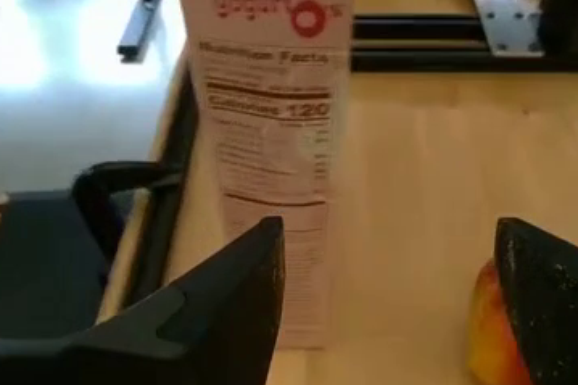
Query: how far should the hand go to the side and up or down to be in front of the apple
Result: 76 millimeters right, 158 millimeters down.
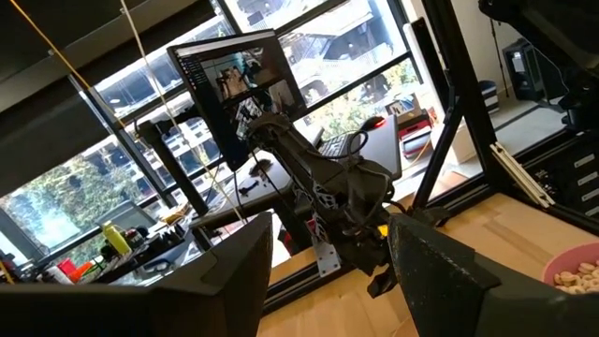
Query: how far should the hand go to the side and up or down to be in front of the bowl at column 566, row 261
Result: 328 millimeters right, 184 millimeters down.
